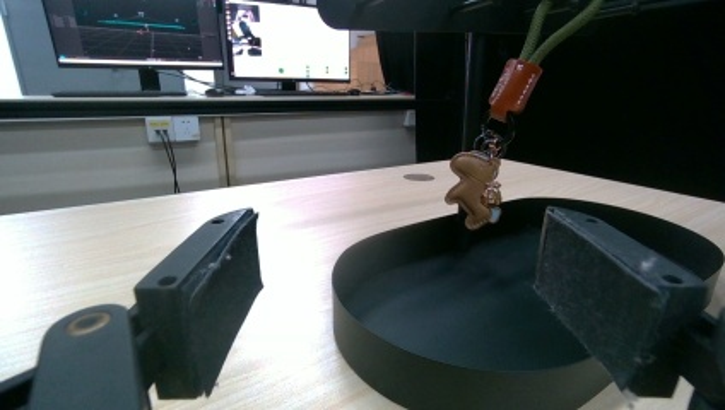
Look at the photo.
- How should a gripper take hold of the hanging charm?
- Close the jaws gently around the charm's body and avoid tugging on the cord, since it can swing.
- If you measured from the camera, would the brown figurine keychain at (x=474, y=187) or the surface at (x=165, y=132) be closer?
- The brown figurine keychain at (x=474, y=187) is nearer the lens.
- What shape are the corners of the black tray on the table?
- The corners of the black tray are rounded.
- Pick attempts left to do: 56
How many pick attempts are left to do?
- There are 56 pick attempts left to do.
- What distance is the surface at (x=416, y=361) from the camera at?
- 6.0in.
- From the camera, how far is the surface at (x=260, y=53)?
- 49.6in, roughly.
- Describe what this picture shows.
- A robot gripper's two dark jaws are open over a light wooden table with a black tray, while a brown figurine charm hangs from a green cord and two monitors stand in the background.
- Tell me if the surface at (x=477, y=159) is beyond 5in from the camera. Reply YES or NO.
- YES
